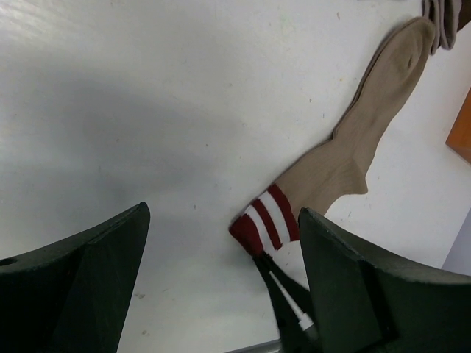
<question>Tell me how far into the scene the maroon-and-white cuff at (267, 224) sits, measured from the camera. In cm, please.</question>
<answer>Looks like 27.6 cm.</answer>
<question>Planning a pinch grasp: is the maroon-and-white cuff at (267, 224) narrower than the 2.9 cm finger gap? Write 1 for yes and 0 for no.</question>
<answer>0</answer>
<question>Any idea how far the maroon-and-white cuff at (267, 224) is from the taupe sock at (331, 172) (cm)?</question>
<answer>The distance is about 9.6 cm.</answer>
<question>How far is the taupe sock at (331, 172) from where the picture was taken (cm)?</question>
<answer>Close to 31.1 cm.</answer>
